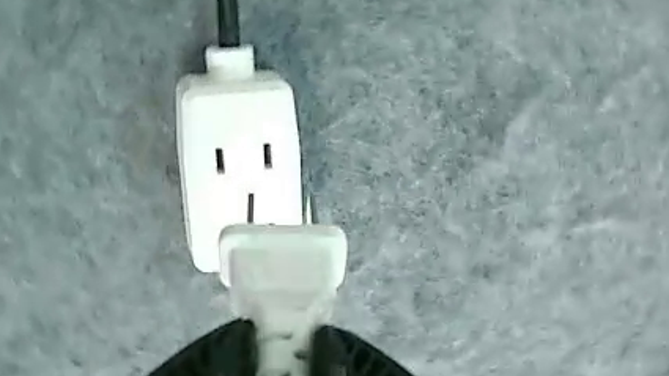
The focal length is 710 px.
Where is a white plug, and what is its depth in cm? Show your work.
Position in the image: (240, 139)
Opposite edges: (180, 162), (299, 151)
Size in the image = √((299 − 180)² + (162 − 151)²) = 120 px
Physical size ≈ 3.3 cm
Depth = focal length × physical size ÷ size in the image = 710 × 3.3 ÷ 120 = 19.5 cm
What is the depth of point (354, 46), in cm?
20.9
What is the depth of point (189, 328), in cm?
23.2
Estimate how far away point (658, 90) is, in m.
0.23
